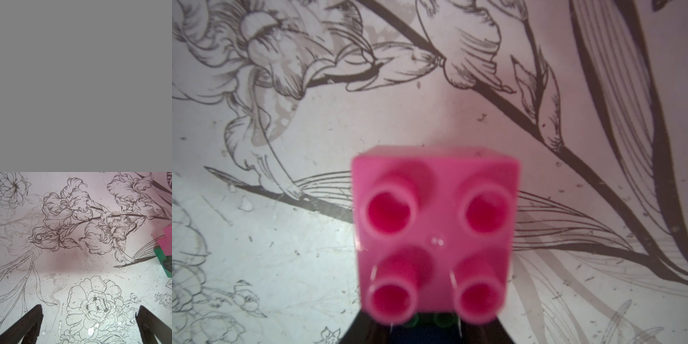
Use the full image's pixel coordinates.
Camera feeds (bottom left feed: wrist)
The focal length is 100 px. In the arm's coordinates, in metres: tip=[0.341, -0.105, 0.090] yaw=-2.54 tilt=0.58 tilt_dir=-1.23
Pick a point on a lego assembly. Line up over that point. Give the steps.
Lego assembly: at (167, 243)
Going straight down, the gripper lands at: (83, 290)
Error right in the image ≈ 0.138 m
Error up in the image ≈ 0.075 m
Image right, in the arm's axes = (cos(yaw), sin(yaw)) = (cos(-2.54), sin(-2.54)) = (-0.824, -0.566)
Image up, in the arm's axes = (-sin(yaw), cos(yaw)) = (0.566, -0.824)
Move = error right × image right + error up × image up = 0.138 × (-0.824, -0.566) + 0.075 × (0.566, -0.824) = (-0.071, -0.140) m
Target = tip + move = (0.341, -0.105) + (-0.071, -0.140) = (0.270, -0.245) m
Distance to move = √((-0.071)² + (-0.140)²) = 0.157 m
Lined up already (within 0.02 m)? 0.157 ≥ 0.02, so no
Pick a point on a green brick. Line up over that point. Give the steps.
Green brick: at (159, 255)
Going straight down, the gripper lands at: (83, 290)
Error right in the image ≈ 0.152 m
Error up in the image ≈ 0.059 m
Image right, in the arm's axes = (cos(yaw), sin(yaw)) = (cos(-2.54), sin(-2.54)) = (-0.824, -0.566)
Image up, in the arm's axes = (-sin(yaw), cos(yaw)) = (0.566, -0.824)
Move = error right × image right + error up × image up = 0.152 × (-0.824, -0.566) + 0.059 × (0.566, -0.824) = (-0.092, -0.135) m
Target = tip + move = (0.341, -0.105) + (-0.092, -0.135) = (0.249, -0.240) m
Distance to move = √((-0.092)² + (-0.135)²) = 0.163 m
Lined up already (within 0.02 m)? 0.163 ≥ 0.02, so no
